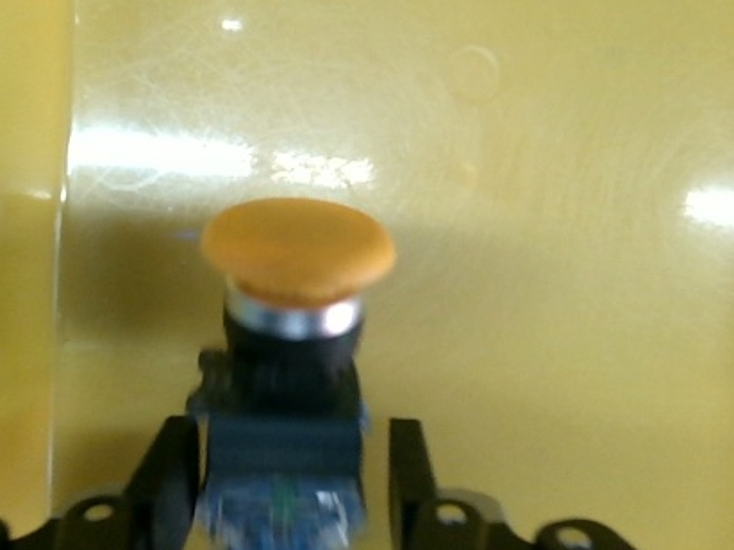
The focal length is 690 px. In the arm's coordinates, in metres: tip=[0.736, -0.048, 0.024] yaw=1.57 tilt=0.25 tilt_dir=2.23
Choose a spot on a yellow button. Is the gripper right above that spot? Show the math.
Yellow button: at (291, 250)
Spot straight below the gripper: (296, 459)
Offset right in the picture: about -0.005 m
Offset up in the picture: about 0.050 m
Picture right, in the arm's axes = (cos(yaw), sin(yaw)) = (cos(1.57), sin(1.57)) = (0.001, 1.000)
Picture up, in the arm's axes = (-sin(yaw), cos(yaw)) = (-1.000, 0.001)
Move = offset right * picture right + offset up * picture up = -0.005 * (0.001, 1.000) + 0.050 * (-1.000, 0.001) = (-0.050, -0.005) m
Goal = tip + move = (0.736, -0.048) + (-0.050, -0.005) = (0.686, -0.053) m
Distance to move = sqrt((-0.050)^2 + (-0.005)^2) = 0.050 m
Lined up (within 0.02 m)? 0.050 >= 0.02, so no
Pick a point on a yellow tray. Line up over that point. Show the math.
Yellow tray: at (574, 27)
Spot straight below the gripper: (296, 459)
Offset right in the picture: about 0.085 m
Offset up in the picture: about 0.112 m
Picture right, in the arm's axes = (cos(yaw), sin(yaw)) = (cos(1.57), sin(1.57)) = (0.001, 1.000)
Picture up, in the arm's axes = (-sin(yaw), cos(yaw)) = (-1.000, 0.001)
Move = offset right * picture right + offset up * picture up = 0.085 * (0.001, 1.000) + 0.112 * (-1.000, 0.001) = (-0.112, 0.085) m
Goal = tip + move = (0.736, -0.048) + (-0.112, 0.085) = (0.624, 0.037) m
Distance to move = sqrt((-0.112)^2 + 0.085^2) = 0.141 m
Lined up before the move (within 0.02 m)? 0.141 >= 0.02, so no
